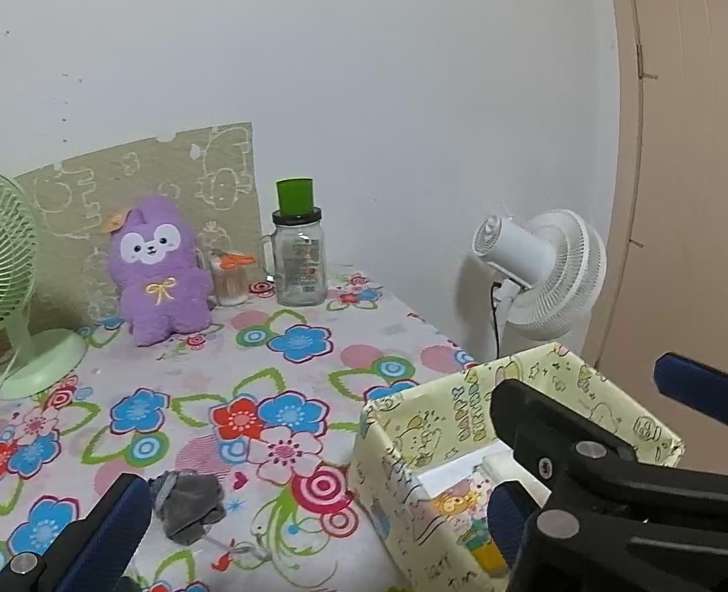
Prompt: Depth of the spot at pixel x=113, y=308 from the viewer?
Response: Around 0.601 m

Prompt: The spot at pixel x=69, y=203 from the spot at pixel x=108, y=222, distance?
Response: Around 0.082 m

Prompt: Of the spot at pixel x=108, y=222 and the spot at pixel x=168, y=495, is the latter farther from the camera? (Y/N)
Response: N

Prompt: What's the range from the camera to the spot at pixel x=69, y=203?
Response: Around 0.508 m

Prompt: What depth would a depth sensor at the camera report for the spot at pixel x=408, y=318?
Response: Around 0.574 m

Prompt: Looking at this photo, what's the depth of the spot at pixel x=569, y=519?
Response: Around 0.052 m

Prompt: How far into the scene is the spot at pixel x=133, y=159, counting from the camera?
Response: Around 0.541 m

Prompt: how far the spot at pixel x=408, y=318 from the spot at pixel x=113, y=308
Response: Around 0.489 m

